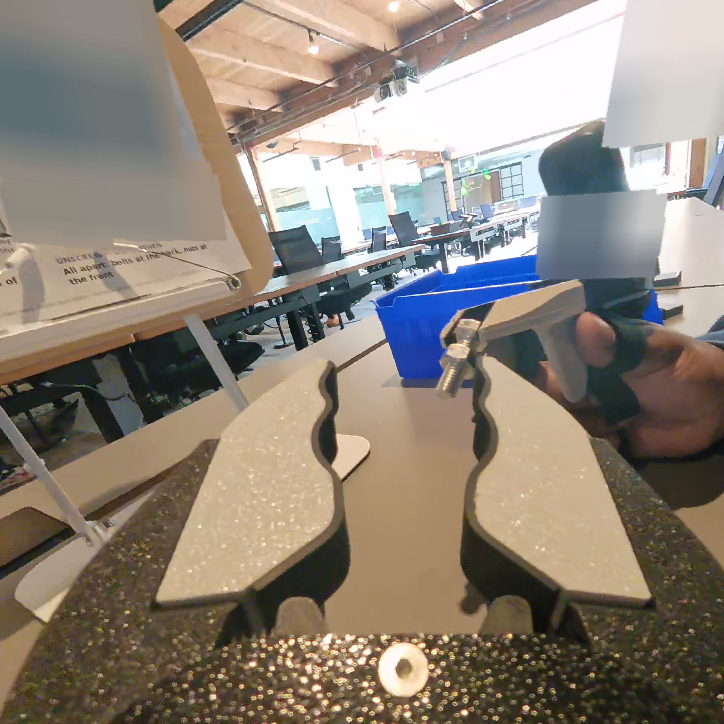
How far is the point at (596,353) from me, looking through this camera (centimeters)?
18.2 cm.

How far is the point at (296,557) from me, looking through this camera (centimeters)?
6.5 cm.

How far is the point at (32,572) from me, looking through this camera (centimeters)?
29.5 cm.

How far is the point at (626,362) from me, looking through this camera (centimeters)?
18.6 cm.

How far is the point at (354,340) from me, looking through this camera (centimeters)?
75.3 cm.

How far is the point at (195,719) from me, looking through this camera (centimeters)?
4.4 cm.

